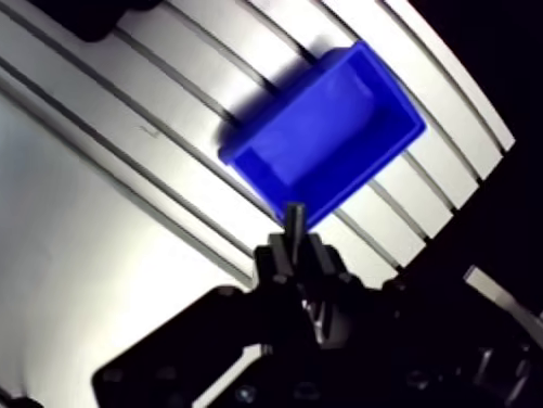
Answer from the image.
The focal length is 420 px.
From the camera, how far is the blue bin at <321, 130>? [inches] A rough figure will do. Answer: 17 inches
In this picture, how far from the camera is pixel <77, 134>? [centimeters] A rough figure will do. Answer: 40 centimeters
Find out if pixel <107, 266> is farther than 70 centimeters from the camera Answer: no
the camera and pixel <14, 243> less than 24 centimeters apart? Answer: no
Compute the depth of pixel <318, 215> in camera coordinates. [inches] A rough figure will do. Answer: 15 inches
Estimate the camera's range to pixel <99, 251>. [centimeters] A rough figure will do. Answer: 43 centimeters
